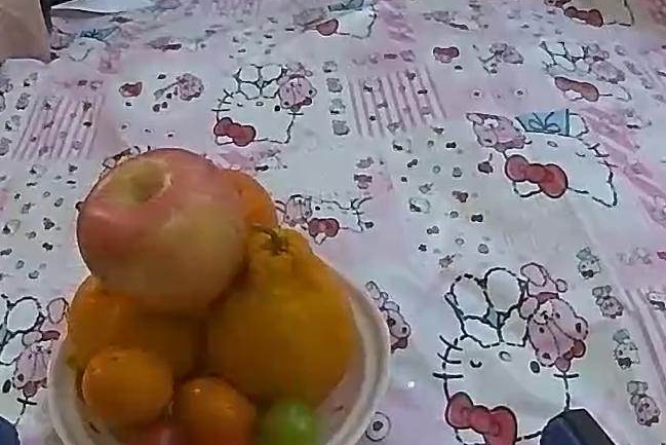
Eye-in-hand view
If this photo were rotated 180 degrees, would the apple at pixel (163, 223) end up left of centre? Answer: no
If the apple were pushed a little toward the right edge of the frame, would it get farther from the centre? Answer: no
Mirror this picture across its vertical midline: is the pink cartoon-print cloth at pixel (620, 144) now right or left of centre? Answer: left
